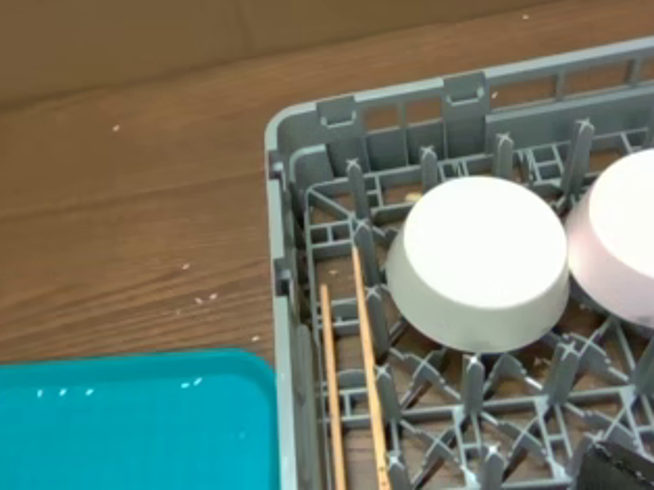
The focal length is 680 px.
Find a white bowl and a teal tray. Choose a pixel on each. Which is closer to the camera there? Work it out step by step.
White bowl: at (475, 263), depth ≈ 41.1 cm
Teal tray: at (105, 468), depth ≈ 49.9 cm
Compare the depths: 41.1 < 49.9
Answer: white bowl
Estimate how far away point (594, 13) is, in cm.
63.4
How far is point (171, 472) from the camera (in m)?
0.485
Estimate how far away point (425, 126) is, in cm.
52.5
